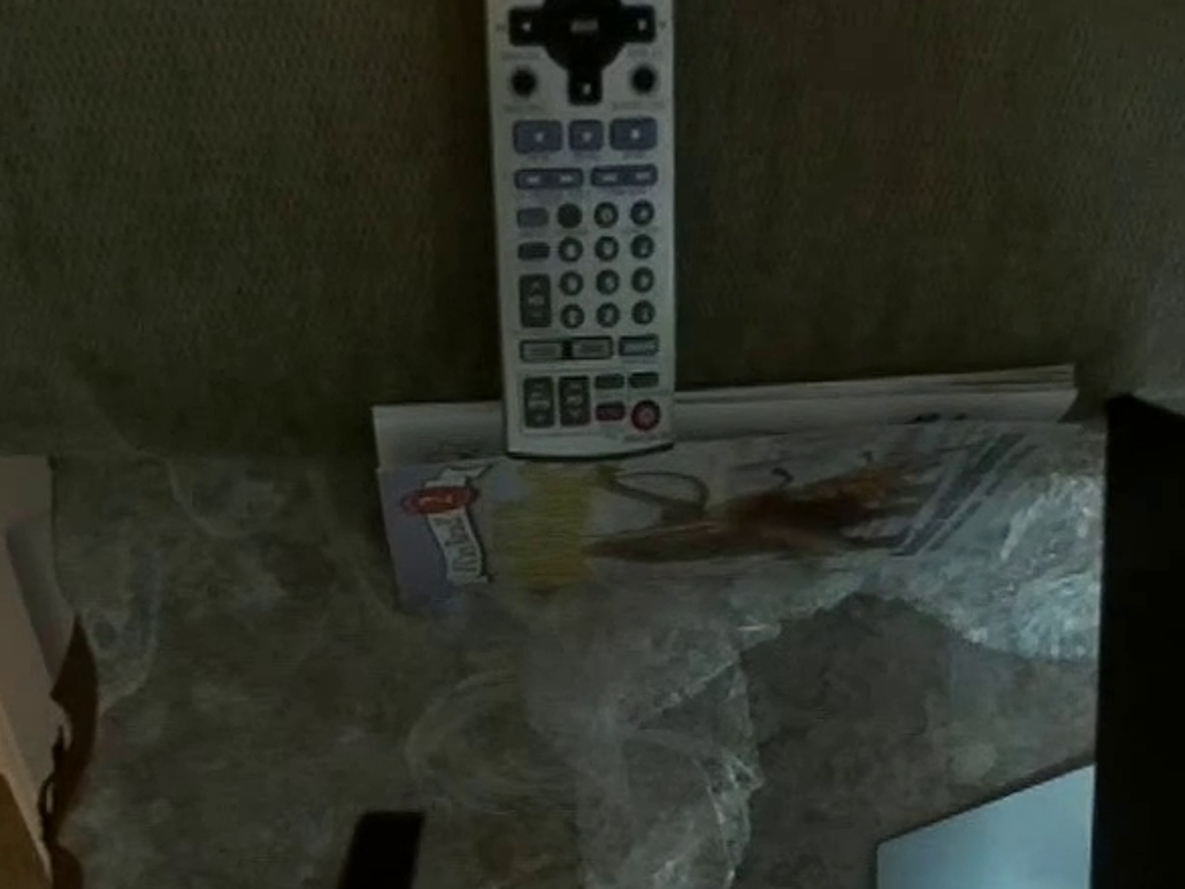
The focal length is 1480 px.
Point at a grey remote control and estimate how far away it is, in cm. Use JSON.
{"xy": [581, 194], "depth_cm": 41.2}
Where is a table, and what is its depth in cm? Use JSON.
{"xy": [872, 683], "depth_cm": 66.9}
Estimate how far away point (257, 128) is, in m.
0.409
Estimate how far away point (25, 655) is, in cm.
103.7
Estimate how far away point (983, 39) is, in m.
0.432
